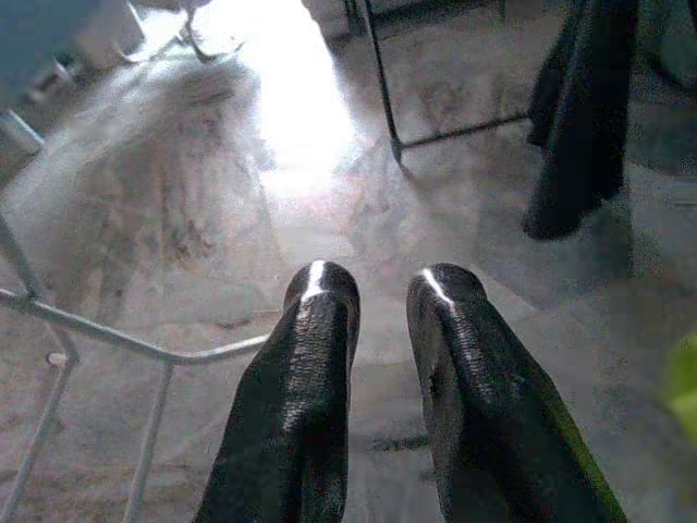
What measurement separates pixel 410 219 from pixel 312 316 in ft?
3.29

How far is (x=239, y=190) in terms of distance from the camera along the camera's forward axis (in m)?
1.25

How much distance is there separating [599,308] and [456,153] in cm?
53.4

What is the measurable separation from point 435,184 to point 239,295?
21.76 inches

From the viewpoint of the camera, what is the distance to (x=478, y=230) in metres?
1.00

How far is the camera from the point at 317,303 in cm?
7.9

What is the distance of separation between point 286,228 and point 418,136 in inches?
18.06

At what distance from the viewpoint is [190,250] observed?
3.756 ft

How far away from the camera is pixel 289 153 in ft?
4.30

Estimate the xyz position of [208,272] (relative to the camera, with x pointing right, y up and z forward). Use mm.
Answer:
(-349, -30, 1085)

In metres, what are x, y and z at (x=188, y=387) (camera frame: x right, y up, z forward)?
(-0.331, -0.259, 0.902)

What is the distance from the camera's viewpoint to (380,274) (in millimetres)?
982

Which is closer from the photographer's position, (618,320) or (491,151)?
(618,320)

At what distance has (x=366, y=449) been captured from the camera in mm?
770

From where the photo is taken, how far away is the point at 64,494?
2.721 ft

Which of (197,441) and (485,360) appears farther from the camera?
(197,441)

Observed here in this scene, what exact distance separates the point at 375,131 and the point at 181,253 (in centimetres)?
64.3

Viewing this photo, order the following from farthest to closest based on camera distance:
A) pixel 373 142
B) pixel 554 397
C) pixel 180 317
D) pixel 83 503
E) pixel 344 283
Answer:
pixel 373 142 > pixel 180 317 > pixel 83 503 > pixel 344 283 > pixel 554 397

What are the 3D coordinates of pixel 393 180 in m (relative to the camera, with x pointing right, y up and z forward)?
(0.112, 0.210, 1.154)

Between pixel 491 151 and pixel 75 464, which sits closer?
pixel 75 464

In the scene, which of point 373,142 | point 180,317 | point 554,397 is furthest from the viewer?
point 373,142

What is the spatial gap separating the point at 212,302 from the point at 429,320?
1007 mm

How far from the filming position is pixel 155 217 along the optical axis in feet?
4.11
